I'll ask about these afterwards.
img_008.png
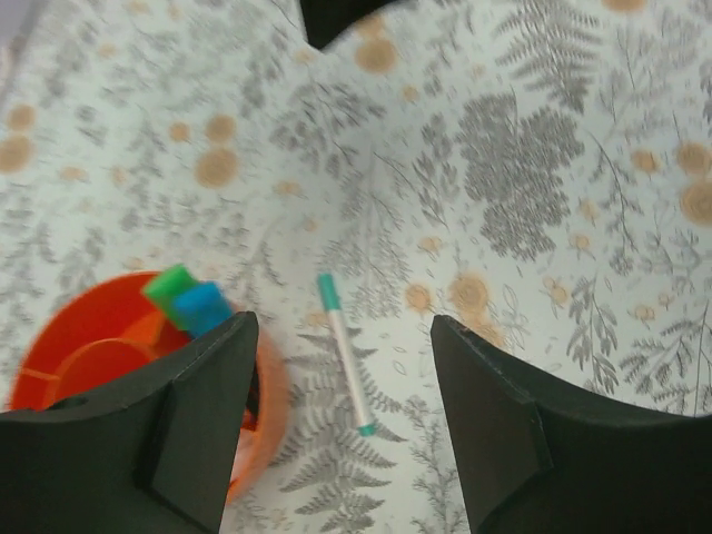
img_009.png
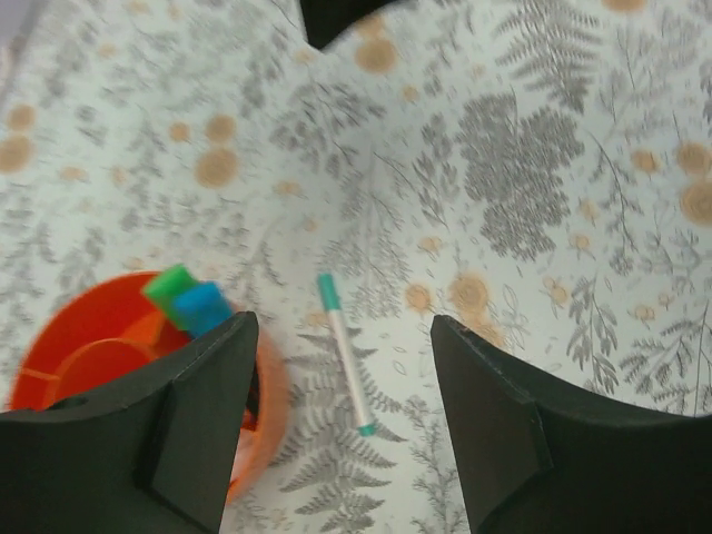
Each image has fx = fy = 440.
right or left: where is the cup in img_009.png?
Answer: Left
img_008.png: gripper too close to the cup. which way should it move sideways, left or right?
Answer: Right
